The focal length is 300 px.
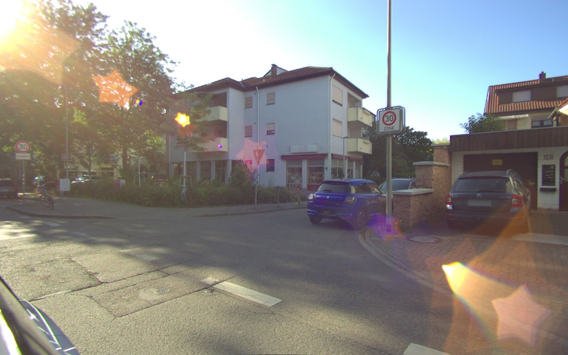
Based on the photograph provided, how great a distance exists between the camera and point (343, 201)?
8.50 m

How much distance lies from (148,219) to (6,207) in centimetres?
1060

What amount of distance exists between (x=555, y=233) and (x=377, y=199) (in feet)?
14.1

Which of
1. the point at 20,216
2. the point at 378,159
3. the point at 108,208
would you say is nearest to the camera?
the point at 20,216

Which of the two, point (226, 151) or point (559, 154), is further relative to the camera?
point (226, 151)

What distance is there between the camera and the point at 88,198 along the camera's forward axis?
17529 millimetres

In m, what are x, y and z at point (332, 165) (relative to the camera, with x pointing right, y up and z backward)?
(4.47, 0.93, -25.01)

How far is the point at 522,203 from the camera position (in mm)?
6505

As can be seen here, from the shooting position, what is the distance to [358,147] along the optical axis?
26783mm

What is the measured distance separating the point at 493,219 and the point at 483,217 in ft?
0.71

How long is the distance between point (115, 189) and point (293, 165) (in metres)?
14.0

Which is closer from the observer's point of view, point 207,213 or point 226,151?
point 207,213

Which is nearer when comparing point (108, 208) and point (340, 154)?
point (108, 208)

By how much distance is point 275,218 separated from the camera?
33.1ft

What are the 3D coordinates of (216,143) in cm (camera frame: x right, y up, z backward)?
(-568, 292, -2663)

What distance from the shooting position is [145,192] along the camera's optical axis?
1465 centimetres

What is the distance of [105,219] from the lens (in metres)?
9.93

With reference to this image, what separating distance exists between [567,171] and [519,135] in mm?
1876

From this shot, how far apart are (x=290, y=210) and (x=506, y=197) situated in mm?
7597

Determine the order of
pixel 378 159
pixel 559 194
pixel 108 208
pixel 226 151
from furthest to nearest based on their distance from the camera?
1. pixel 378 159
2. pixel 226 151
3. pixel 108 208
4. pixel 559 194

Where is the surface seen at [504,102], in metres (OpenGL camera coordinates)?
(21.60, 6.87, -28.33)

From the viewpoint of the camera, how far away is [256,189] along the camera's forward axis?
13765 mm

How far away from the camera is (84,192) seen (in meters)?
20.4
